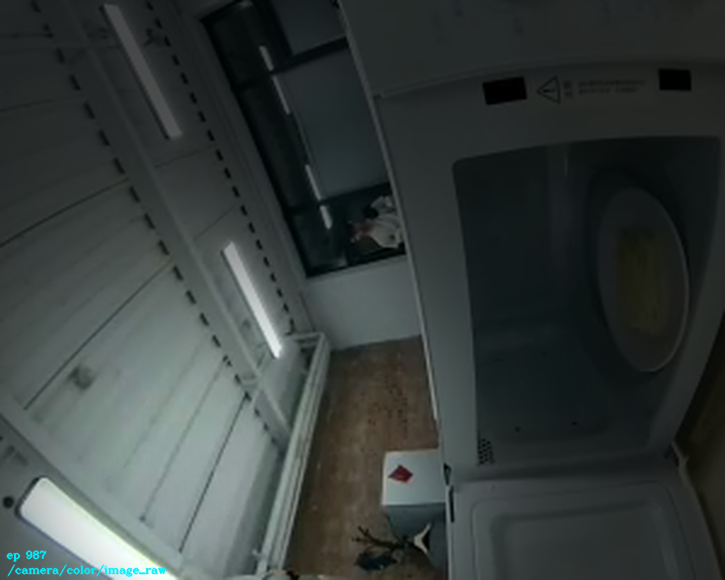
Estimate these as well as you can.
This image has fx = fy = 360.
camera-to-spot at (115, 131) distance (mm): 2547
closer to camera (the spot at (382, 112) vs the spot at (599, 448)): spot at (382, 112)
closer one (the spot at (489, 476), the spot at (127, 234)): spot at (489, 476)
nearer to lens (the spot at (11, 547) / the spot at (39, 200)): spot at (11, 547)
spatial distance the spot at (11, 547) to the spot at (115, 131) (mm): 2972
